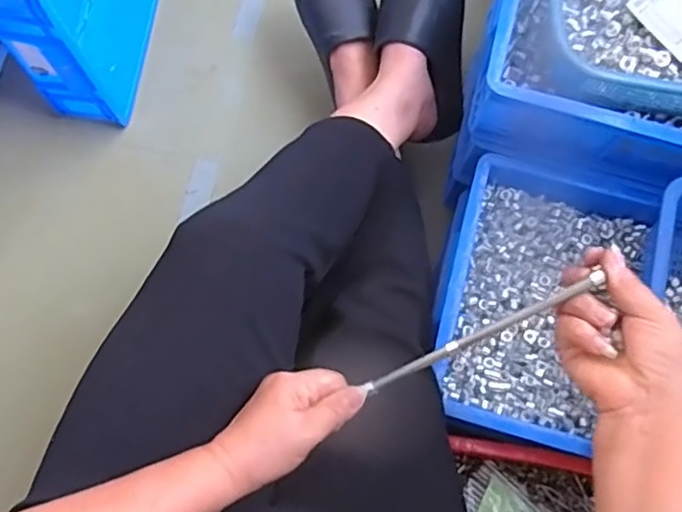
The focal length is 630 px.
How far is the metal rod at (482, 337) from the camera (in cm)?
46.7
